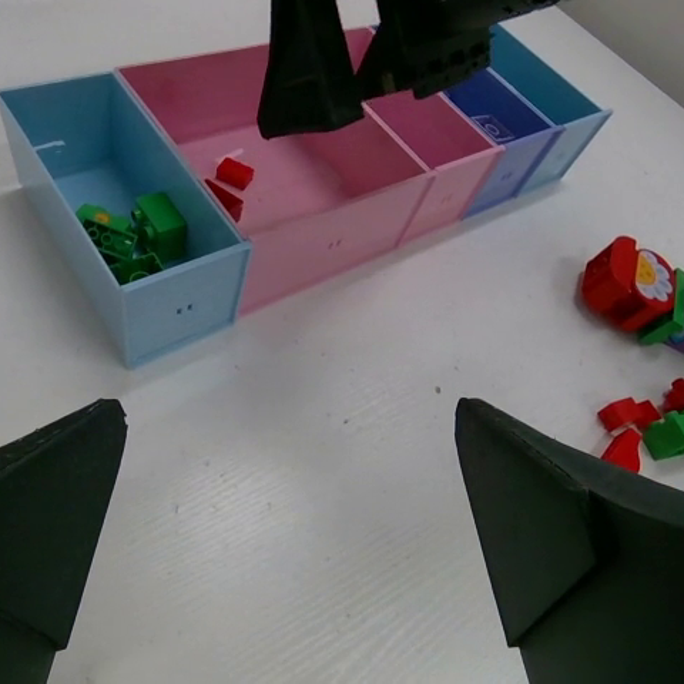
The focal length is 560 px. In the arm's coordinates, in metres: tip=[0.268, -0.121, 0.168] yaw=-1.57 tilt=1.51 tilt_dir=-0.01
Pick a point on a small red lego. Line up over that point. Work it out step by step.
Small red lego: pixel (232, 171)
Where the gripper would land: (228, 567)
Offset right in the image ≈ -0.022 m
Offset up in the image ≈ 0.277 m
Image right, in the arm's axes = (cos(yaw), sin(yaw)) = (cos(-1.57), sin(-1.57)) = (0.001, -1.000)
Image up, in the arm's axes = (-sin(yaw), cos(yaw)) = (1.000, 0.001)
Move = offset right × image right + offset up × image up = -0.022 × (0.001, -1.000) + 0.277 × (1.000, 0.001) = (0.277, 0.022) m
Target = tip + move = (0.268, -0.121) + (0.277, 0.022) = (0.545, -0.099) m
Distance to move = √(0.277² + 0.022²) = 0.278 m
Lined up to begin with (within 0.02 m)? 0.278 ≥ 0.02, so no
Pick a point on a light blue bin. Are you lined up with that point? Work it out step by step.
Light blue bin: pixel (86, 146)
Where the gripper would land: (228, 567)
Offset right in the image ≈ -0.124 m
Offset up in the image ≈ 0.263 m
Image right, in the arm's axes = (cos(yaw), sin(yaw)) = (cos(-1.57), sin(-1.57)) = (0.001, -1.000)
Image up, in the arm's axes = (-sin(yaw), cos(yaw)) = (1.000, 0.001)
Move = offset right × image right + offset up × image up = -0.124 × (0.001, -1.000) + 0.263 × (1.000, 0.001) = (0.263, 0.124) m
Target = tip + move = (0.268, -0.121) + (0.263, 0.124) = (0.531, 0.003) m
Distance to move = √(0.263² + 0.124²) = 0.291 m
Lined up (within 0.02 m)? 0.291 ≥ 0.02, so no
